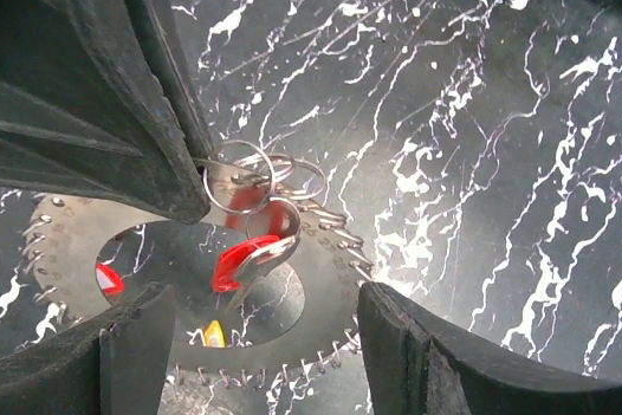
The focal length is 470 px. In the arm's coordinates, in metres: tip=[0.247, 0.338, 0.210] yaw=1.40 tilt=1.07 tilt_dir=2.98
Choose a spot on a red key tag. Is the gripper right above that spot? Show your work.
Red key tag: at (232, 258)
Going straight down, the gripper lands at: (252, 285)
Error right in the image ~ -0.007 m
Error up in the image ~ 0.009 m
Image right, in the arm's axes = (cos(yaw), sin(yaw)) = (cos(1.40), sin(1.40)) = (0.170, 0.985)
Image up, in the arm's axes = (-sin(yaw), cos(yaw)) = (-0.985, 0.170)
Move = error right * image right + error up * image up = -0.007 * (0.170, 0.985) + 0.009 * (-0.985, 0.170) = (-0.010, -0.005) m
New position = tip + move = (0.247, 0.338) + (-0.010, -0.005) = (0.237, 0.333) m
Distance to move = sqrt((-0.010)**2 + (-0.005)**2) = 0.011 m
Lined up (within 0.02 m)? 0.011 < 0.02, so yes
